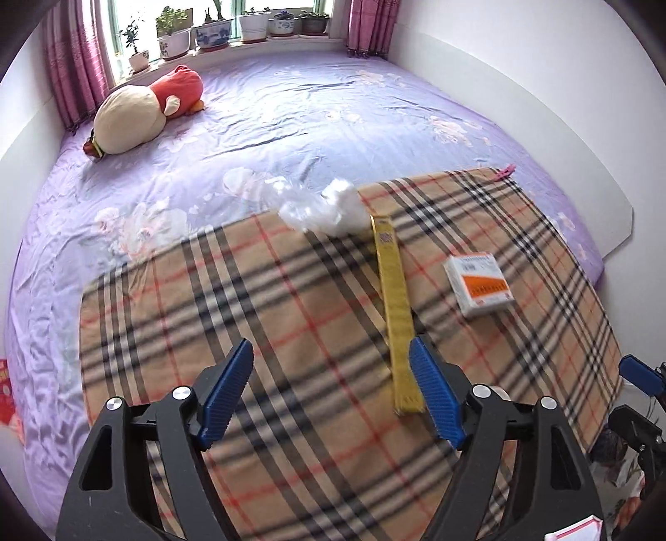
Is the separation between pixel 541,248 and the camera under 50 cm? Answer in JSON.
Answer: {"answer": true}
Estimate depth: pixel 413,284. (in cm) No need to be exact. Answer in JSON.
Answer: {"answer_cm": 20}
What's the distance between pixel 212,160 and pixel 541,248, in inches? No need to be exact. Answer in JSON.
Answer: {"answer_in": 30}
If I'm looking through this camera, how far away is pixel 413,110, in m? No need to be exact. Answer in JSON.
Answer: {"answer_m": 0.94}
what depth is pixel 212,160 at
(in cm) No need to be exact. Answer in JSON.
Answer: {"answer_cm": 63}
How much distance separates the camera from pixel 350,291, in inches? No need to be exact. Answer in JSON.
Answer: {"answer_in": 7}
